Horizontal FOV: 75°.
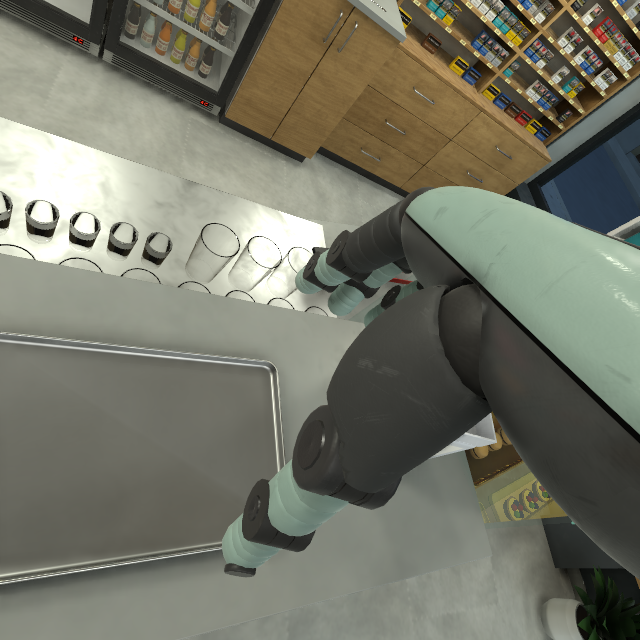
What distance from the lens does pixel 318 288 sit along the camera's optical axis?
19.3 centimetres

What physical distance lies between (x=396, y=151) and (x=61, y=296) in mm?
2728

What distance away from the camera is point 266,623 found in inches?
55.93

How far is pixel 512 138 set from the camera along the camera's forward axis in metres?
2.753

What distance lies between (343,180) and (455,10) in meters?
1.109

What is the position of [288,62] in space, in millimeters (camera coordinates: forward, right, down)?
(2060, -157, -1282)

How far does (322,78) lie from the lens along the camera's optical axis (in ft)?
7.024

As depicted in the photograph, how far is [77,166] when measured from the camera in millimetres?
794

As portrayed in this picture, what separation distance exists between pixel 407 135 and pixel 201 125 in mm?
1290

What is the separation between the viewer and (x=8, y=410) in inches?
14.08

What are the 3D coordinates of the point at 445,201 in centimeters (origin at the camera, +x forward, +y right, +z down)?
(10.1, 3.1, -2.9)

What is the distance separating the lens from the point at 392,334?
80mm

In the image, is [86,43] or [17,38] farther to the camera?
[86,43]

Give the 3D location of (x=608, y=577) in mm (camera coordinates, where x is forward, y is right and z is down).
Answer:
(2130, 1485, 1326)

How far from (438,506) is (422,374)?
23.35 inches

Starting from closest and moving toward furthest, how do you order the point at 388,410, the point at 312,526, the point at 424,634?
the point at 388,410 < the point at 312,526 < the point at 424,634

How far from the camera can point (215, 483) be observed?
1.405 feet

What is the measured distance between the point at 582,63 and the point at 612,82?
0.291 metres

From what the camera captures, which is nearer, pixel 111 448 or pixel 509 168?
pixel 111 448

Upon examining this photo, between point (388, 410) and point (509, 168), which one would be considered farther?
point (509, 168)

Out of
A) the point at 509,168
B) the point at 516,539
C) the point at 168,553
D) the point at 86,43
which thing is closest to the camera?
the point at 168,553

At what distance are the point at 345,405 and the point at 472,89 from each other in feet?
9.977

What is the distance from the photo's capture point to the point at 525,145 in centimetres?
280.9
